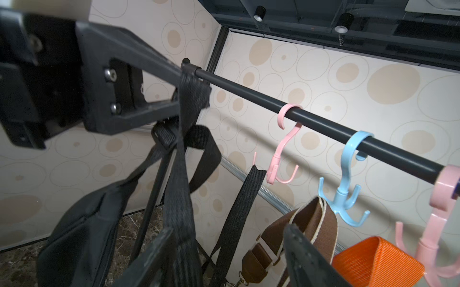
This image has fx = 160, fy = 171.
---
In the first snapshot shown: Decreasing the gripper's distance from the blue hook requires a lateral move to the right.
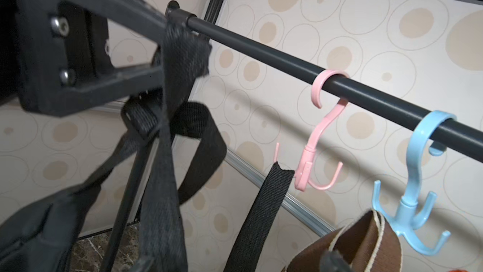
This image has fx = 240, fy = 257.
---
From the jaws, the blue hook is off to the right as seen in the photo.
